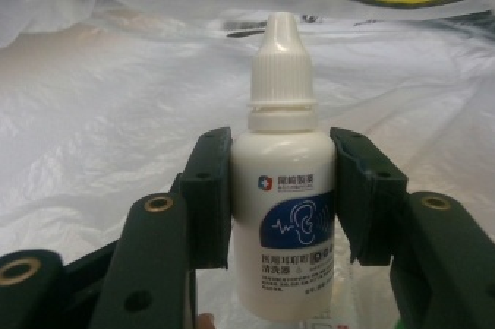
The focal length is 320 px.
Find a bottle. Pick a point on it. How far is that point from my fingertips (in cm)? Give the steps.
Where the fingertips would meet: pixel (277, 162), depth ≈ 10.8 cm
Bottle: pixel (283, 154), depth ≈ 8.5 cm
Forward = object depth - fingertip depth = 8.5 - 10.8 = -2.3 cm
Right of the fingertips ≈ 0.0 cm
Down from the fingertips ≈ -0.1 cm
Distance = √(forward² + right² + down²) = √((-2.3)² + 0.0² + (-0.1)²) = 2.3 cm
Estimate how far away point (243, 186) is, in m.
0.092
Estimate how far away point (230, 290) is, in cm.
13.5
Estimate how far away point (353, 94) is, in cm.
23.0
